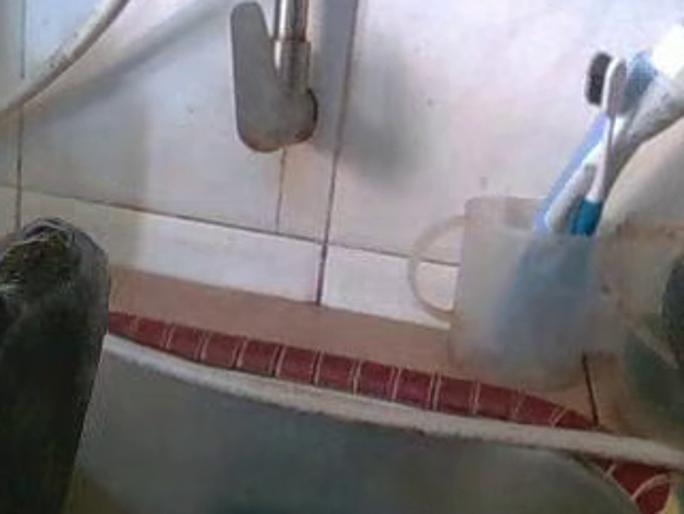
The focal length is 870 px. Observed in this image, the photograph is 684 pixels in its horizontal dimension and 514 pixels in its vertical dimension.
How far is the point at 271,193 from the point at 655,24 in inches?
8.48

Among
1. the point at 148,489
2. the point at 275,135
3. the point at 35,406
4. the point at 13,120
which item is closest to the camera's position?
the point at 35,406

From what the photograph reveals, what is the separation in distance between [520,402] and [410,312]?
0.307 feet

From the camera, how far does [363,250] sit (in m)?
0.48

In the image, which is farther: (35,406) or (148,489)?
(148,489)

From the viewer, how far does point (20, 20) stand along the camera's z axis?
0.48 meters

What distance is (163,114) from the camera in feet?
1.57

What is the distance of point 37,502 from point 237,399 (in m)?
0.34

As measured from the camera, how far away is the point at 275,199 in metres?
0.48

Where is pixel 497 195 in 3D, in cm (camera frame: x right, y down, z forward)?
(8.2, -3.3, 45.6)

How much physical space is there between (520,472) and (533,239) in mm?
103

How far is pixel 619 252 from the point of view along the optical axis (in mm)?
376

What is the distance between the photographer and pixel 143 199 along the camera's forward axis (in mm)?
495

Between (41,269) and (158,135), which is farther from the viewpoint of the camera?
(158,135)

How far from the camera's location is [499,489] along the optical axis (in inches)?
15.39

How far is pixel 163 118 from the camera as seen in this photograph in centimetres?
47.8

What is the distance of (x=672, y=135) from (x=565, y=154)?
0.05m

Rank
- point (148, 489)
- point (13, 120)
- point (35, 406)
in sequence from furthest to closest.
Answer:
1. point (13, 120)
2. point (148, 489)
3. point (35, 406)

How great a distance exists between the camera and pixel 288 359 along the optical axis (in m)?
0.42

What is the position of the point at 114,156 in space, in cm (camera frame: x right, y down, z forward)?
(-13.2, -5.8, 49.1)

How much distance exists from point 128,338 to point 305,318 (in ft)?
0.32

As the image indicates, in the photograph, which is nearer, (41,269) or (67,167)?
(41,269)

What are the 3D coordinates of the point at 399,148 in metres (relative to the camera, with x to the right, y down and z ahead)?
(0.030, -0.058, 0.459)
